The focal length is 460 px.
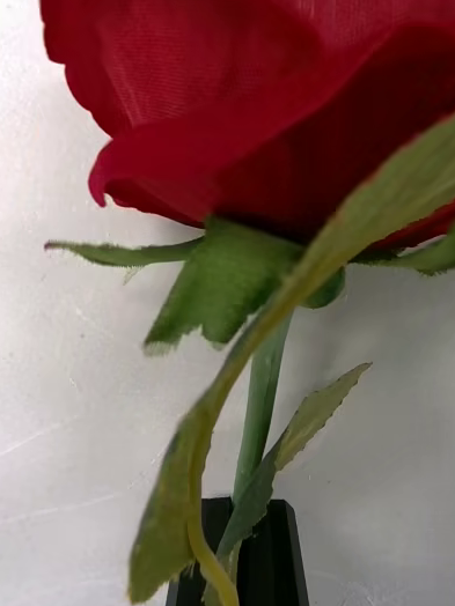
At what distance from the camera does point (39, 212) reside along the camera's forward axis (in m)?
0.115

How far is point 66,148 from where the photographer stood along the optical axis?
11.4 cm

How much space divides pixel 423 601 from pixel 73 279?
0.373 feet

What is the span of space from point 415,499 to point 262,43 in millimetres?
102

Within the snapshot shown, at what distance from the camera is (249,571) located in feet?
0.291

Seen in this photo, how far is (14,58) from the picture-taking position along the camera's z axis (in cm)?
11.6

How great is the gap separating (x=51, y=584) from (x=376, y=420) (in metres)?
0.090

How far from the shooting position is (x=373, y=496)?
0.352 feet

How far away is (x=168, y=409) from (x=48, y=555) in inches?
1.87

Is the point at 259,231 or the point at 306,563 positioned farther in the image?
the point at 306,563

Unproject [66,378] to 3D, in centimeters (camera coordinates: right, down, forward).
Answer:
(-4.0, 1.9, 11.5)

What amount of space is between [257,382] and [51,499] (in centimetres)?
6.0

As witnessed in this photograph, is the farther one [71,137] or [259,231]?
[71,137]

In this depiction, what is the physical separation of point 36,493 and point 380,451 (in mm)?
85

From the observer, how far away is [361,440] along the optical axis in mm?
108

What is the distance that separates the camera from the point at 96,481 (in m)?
0.114

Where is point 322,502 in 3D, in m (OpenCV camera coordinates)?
(0.023, 0.047, 0.109)

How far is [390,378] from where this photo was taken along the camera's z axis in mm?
107

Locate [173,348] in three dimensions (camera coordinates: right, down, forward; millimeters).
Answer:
(-13, 11, 109)

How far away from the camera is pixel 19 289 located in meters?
0.116
